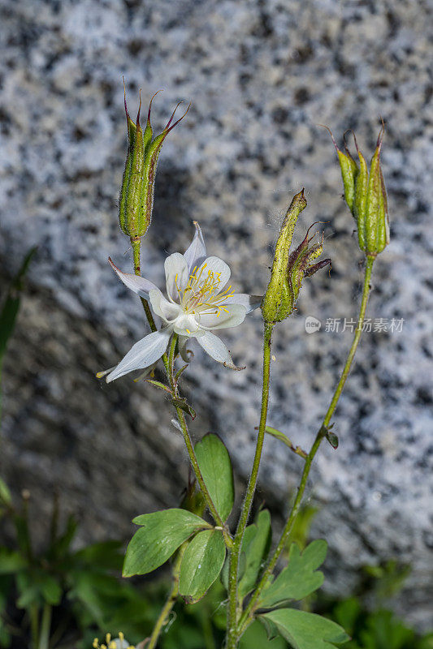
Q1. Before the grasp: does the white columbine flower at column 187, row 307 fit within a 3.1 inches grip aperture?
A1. Yes

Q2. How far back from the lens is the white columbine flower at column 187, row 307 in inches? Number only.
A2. 7.5

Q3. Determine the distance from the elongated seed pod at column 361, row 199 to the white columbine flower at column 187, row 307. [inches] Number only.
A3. 1.7

